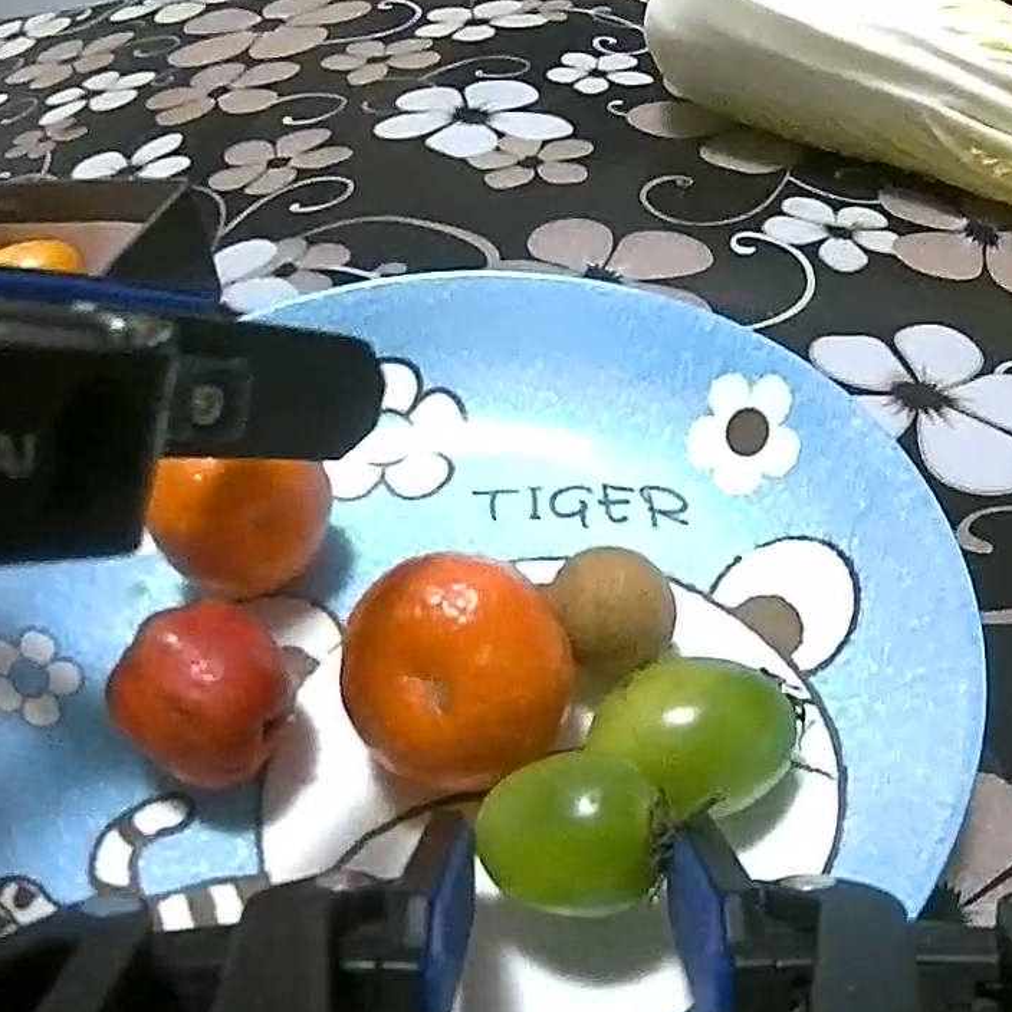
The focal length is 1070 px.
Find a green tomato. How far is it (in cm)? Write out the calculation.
Pixel: (565, 837)
Edge pixels: (563, 913), (572, 753)
Size in the image = sqrt((572 - 563)**2 + (913 - 753)**2) = 160 px
Actual size ~ 2.1 cm
Depth = focal length * actual size / size in the image = 1070 * 2.1 / 160 = 14.0 cm
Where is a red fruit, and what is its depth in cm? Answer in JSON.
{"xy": [199, 687], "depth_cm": 17.9}
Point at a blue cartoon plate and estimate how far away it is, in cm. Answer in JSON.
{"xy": [558, 416], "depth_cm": 25.2}
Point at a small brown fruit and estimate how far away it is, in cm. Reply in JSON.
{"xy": [614, 604], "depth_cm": 19.1}
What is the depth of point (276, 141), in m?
0.39
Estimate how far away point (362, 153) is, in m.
0.37
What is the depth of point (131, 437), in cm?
9.2
